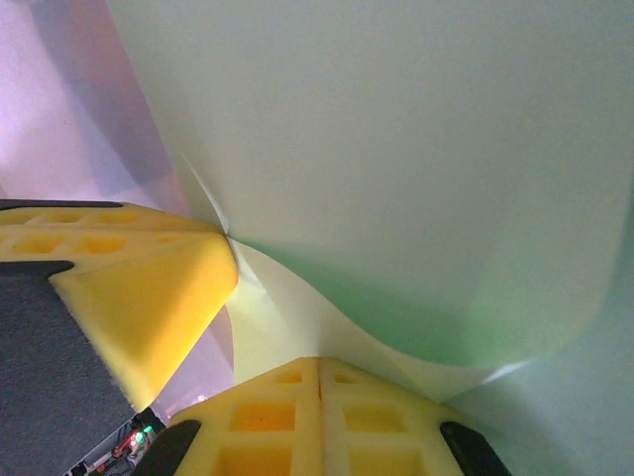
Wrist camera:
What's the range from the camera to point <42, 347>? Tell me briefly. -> 0.071 m or so.
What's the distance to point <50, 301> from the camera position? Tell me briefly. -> About 0.069 m from the camera.
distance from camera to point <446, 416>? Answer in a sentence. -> The depth is 0.065 m.
